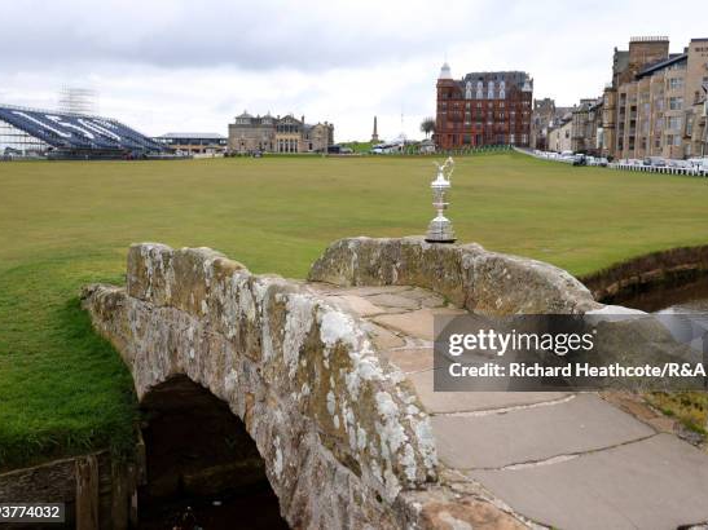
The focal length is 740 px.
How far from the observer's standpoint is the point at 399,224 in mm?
30684

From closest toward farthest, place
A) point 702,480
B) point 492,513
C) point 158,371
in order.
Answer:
1. point 492,513
2. point 702,480
3. point 158,371

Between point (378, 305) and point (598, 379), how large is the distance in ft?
10.1

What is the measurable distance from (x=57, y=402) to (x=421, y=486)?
834 cm

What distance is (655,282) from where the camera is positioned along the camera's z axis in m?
23.9

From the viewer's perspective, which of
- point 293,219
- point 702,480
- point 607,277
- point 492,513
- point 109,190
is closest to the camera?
point 492,513

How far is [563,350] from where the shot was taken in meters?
6.83

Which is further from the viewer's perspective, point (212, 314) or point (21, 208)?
point (21, 208)

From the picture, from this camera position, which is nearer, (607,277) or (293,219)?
(607,277)

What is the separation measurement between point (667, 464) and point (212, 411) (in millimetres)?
9102

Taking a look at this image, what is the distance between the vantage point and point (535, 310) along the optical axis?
24.3ft

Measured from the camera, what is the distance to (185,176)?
207ft

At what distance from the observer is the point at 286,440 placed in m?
6.21

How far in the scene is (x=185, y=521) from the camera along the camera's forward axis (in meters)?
12.0

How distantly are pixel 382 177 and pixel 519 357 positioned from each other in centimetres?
5688

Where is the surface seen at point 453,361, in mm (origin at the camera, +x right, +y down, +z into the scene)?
(912, 882, 6756)

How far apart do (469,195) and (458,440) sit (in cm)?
4196

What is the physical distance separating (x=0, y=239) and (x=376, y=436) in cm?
2380

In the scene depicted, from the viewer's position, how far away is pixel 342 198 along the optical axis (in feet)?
144

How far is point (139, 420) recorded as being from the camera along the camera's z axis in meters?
11.5

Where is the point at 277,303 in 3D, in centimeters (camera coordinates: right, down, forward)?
(-65, 32, 630)

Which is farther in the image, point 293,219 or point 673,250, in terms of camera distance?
point 293,219

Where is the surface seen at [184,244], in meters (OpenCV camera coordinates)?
(-5.04, -0.60, 22.03)
